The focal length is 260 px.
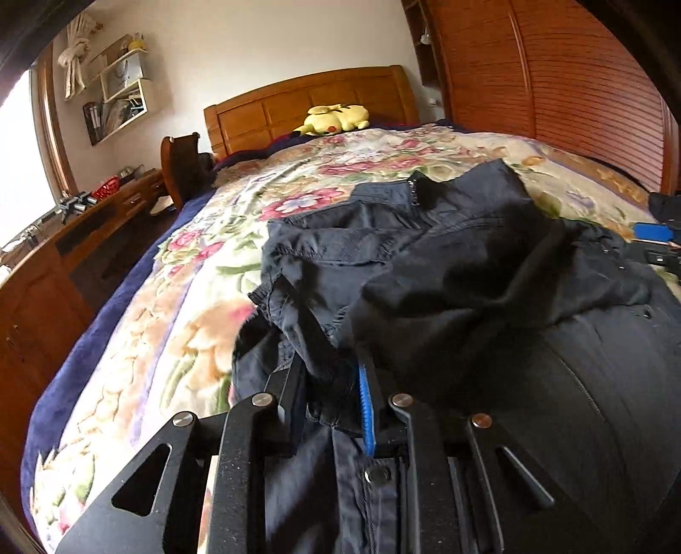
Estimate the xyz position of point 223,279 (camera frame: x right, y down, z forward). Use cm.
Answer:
(-17.4, -1.3, 38.2)

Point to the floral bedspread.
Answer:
[170, 320]

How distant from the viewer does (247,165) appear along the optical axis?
4.103 feet

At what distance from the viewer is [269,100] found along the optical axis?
137.0 centimetres

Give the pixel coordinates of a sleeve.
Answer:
(307, 324)

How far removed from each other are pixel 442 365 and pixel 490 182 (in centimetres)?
33.5

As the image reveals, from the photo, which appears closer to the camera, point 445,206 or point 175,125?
point 445,206

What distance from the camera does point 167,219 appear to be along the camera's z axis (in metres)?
1.122

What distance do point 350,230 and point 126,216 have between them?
140.0 centimetres

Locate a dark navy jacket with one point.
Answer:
(490, 264)

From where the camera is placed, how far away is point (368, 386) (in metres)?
0.082

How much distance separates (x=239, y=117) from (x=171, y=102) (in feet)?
1.922

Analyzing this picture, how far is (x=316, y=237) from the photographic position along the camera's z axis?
0.339 m

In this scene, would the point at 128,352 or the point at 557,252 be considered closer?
the point at 557,252

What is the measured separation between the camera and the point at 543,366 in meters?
0.139

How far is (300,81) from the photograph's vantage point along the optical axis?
52.93 inches

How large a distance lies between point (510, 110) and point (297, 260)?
1.282 meters

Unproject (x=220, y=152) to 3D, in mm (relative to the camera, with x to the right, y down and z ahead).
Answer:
(-762, -888, 1459)

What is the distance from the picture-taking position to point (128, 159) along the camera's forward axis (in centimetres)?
137.8

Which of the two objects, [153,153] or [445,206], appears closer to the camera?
[445,206]
